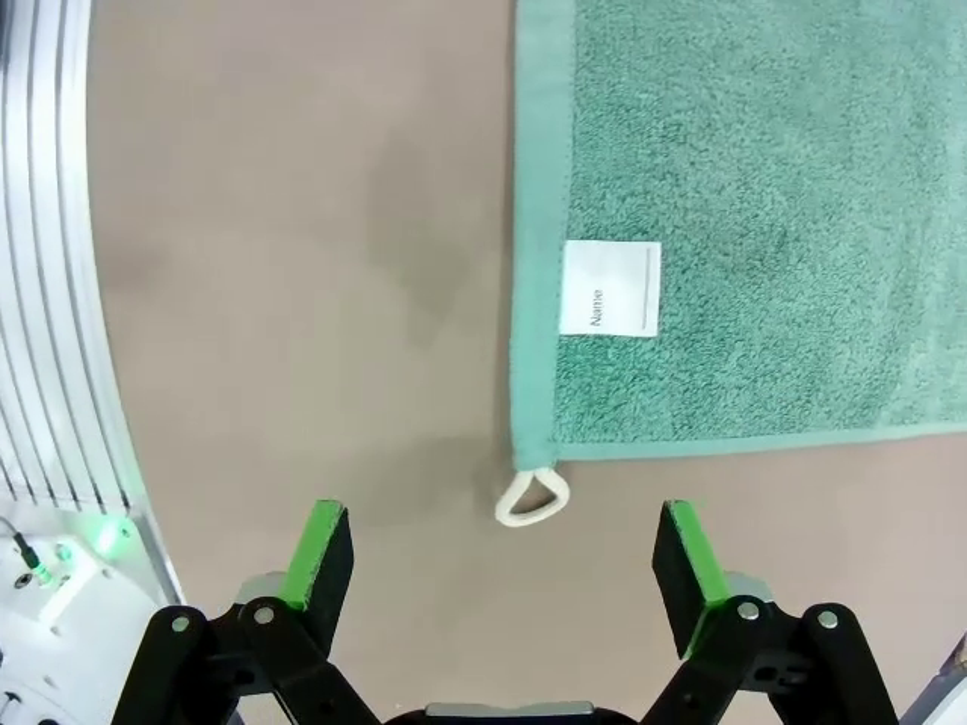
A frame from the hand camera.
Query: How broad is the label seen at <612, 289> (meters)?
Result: About 0.033m.
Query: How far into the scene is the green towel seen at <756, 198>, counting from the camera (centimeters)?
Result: Depth: 16.8cm.
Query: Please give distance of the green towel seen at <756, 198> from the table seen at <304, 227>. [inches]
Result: About 6.0in apart.
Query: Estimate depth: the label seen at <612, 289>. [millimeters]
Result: 177mm or so.
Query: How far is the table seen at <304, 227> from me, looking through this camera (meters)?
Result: 0.167m, roughly.
